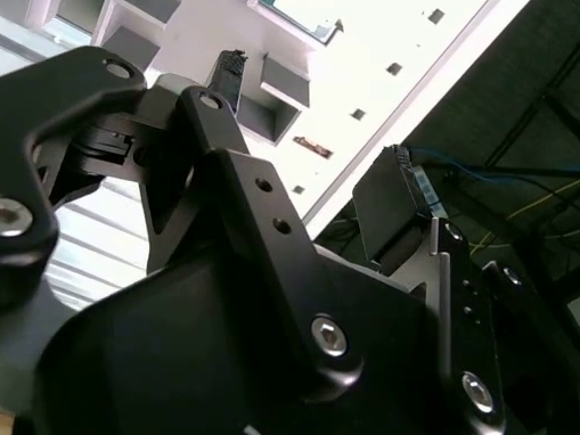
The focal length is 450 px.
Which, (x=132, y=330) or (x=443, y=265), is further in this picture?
(x=443, y=265)

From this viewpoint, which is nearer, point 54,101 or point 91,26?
point 54,101

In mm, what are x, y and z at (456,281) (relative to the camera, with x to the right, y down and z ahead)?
(37, 14, 102)

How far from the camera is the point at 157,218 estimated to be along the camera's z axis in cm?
10.8

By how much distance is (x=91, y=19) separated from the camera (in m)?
0.276

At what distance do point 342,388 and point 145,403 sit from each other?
0.028 m

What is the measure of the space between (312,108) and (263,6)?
8.3cm

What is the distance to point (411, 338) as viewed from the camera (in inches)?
3.55

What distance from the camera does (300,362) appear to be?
64 mm

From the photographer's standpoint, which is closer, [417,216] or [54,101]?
[54,101]

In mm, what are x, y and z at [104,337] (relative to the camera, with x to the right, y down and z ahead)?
(-25, 16, 60)

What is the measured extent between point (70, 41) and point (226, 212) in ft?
0.876

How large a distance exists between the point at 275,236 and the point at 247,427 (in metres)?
0.032

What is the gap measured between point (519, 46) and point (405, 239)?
1.157m

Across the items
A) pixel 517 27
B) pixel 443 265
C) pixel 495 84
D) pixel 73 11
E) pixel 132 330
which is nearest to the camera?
pixel 132 330

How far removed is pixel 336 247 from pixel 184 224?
143.8cm

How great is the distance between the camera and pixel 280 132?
283 millimetres

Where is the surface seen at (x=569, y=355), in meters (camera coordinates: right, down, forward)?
(0.065, 0.032, 0.106)

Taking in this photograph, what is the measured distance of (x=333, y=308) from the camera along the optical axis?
7.5 cm

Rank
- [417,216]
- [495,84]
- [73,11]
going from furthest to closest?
[495,84] → [73,11] → [417,216]

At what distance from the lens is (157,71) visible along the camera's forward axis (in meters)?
0.296

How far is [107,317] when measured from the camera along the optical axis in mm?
63

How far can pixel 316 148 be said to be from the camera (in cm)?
34.1
